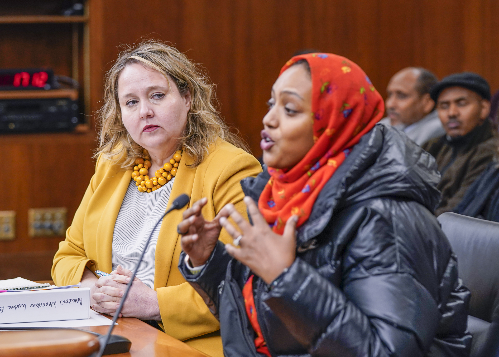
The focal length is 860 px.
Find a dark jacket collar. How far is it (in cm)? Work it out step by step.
Pixel: (368, 177)
Opposite edges: (254, 200), (434, 159)
Apparent size = sqrt((434 - 254)^2 + (200 - 159)^2) = 185 px
Actual size: about 35.6 cm
Distance = focal length * actual size / apparent size = 860 * 35.6 / 185 = 165.5 cm
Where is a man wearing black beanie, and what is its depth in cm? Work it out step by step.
Pixel: (461, 135)
Opposite edges: (453, 208), (467, 72)
Apparent size = sqrt((467 - 453)^2 + (208 - 72)^2) = 137 px
Actual size: about 61.5 cm
Distance = focal length * actual size / apparent size = 860 * 61.5 / 137 = 386.1 cm
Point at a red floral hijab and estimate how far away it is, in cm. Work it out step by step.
Pixel: (331, 135)
Opposite edges: (277, 231), (357, 65)
Apparent size = sqrt((357 - 277)^2 + (231 - 65)^2) = 184 px
Actual size: about 36.4 cm
Distance = focal length * actual size / apparent size = 860 * 36.4 / 184 = 170.1 cm
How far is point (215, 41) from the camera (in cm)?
402.5
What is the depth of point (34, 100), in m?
3.698
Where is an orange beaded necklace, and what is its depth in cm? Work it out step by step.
Pixel: (158, 174)
Opposite edges: (133, 180), (181, 158)
Apparent size = sqrt((181 - 133)^2 + (180 - 158)^2) = 53 px
Actual size: about 14.1 cm
Distance = focal length * actual size / apparent size = 860 * 14.1 / 53 = 228.8 cm
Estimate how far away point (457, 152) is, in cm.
391.3
